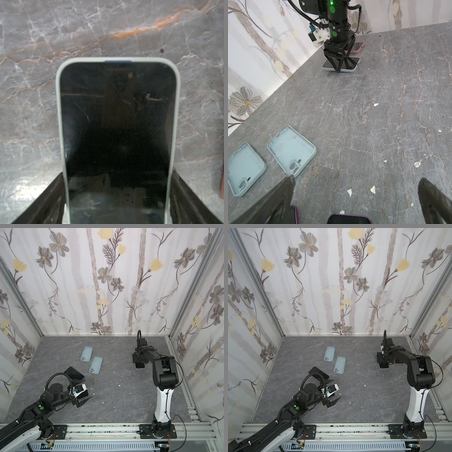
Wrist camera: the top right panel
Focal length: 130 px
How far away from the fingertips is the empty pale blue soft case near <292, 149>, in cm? 27.3 cm.
